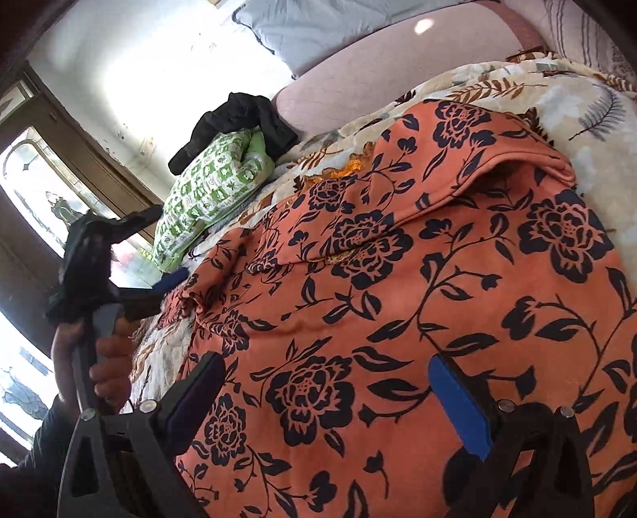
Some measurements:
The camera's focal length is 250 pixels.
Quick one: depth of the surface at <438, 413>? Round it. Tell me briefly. About 10cm from the camera.
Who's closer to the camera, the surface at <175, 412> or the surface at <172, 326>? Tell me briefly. The surface at <175, 412>.
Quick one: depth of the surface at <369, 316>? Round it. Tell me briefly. The surface at <369, 316> sits about 17cm away.
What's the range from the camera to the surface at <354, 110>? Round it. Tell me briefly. Roughly 49cm from the viewpoint.
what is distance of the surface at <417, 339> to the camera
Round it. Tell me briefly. The depth is 14cm.
